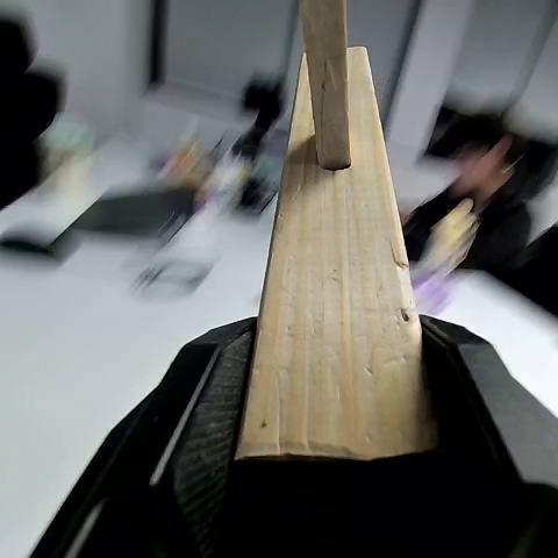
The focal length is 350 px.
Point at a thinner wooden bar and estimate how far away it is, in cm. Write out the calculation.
Position in the image: (326, 81)
Opposite edges: (310, 85), (348, 84)
Size in the image = √((348 - 310)² + (85 - 84)²) = 38 px
Physical size ≈ 1.1 cm
Distance from the camera = focal length · physical size / size in the image = 350 · 1.1 / 38 = 10.1 cm
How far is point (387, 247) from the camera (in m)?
0.101
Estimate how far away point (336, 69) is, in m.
0.101
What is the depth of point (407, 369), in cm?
7.7
